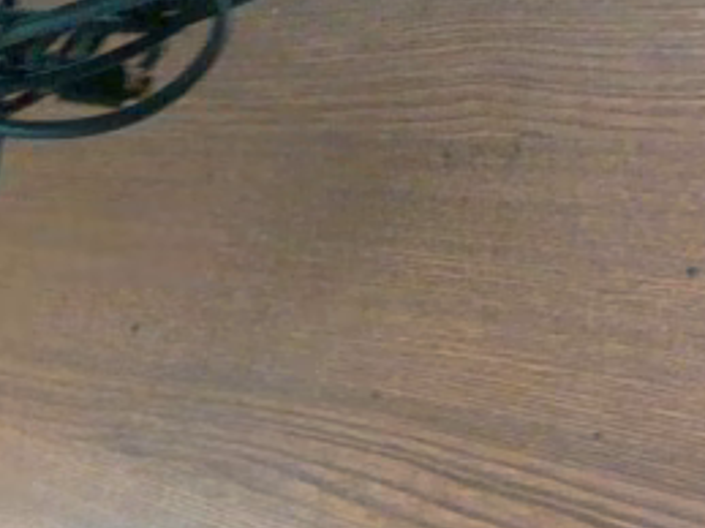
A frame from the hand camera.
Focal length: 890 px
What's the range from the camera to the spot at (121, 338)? 45.1 centimeters
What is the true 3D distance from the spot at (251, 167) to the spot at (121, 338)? 11.2 centimeters
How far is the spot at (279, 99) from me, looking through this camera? 44.9 centimeters
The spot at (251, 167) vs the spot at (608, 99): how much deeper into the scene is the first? 7.0 centimeters
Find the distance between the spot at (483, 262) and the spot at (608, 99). 8.1 centimeters
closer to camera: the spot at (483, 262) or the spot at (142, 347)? the spot at (483, 262)
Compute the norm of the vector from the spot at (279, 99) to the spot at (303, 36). 3.5 centimeters
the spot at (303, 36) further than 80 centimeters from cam nope
